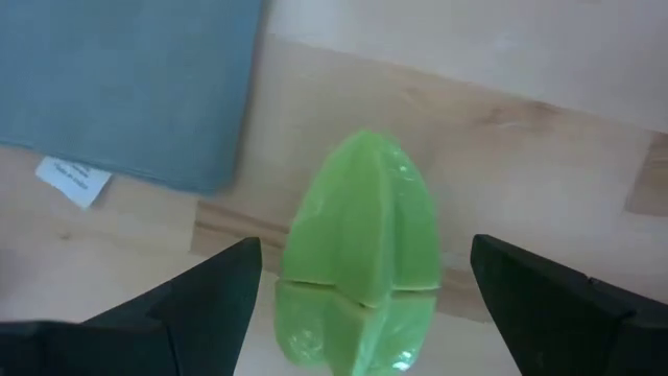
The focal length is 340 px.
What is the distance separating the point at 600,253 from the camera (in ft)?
0.416

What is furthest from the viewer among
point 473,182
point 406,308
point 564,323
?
point 473,182

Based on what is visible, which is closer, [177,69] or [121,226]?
[177,69]

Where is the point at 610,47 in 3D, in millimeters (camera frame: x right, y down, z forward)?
(92, -48, 113)

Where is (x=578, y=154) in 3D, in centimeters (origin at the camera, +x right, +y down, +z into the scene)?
(8.7, -1.3, 12.0)

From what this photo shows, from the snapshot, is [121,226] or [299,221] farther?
[121,226]

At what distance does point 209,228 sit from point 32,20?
0.283 feet

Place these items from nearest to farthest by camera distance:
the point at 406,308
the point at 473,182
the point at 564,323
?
the point at 564,323
the point at 406,308
the point at 473,182

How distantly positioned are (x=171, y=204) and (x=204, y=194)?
0.022m

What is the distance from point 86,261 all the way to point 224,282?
0.313 ft

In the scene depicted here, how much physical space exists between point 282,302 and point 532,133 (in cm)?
10.3

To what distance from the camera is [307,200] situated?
0.338 feet

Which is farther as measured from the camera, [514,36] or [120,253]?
[120,253]

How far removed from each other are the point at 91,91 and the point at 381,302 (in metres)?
0.112

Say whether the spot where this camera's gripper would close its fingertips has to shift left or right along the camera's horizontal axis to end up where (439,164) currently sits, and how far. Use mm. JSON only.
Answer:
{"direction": "right", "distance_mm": 27}

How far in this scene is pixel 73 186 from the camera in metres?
0.129

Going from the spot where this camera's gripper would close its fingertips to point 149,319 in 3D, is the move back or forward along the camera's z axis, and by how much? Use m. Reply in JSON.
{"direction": "back", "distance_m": 0.051}

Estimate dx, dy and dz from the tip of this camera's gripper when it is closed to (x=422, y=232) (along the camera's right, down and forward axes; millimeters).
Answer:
(15, -6, -9)

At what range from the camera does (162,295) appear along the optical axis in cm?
6.7

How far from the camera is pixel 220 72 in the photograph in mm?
106

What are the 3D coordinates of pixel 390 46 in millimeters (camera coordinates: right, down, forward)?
(19, -49, 116)

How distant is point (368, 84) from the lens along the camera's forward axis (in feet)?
0.388

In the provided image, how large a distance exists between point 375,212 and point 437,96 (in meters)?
0.052

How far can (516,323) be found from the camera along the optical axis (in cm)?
8.5

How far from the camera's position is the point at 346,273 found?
0.096m

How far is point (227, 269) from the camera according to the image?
3.18 inches

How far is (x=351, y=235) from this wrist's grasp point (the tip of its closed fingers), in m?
0.016
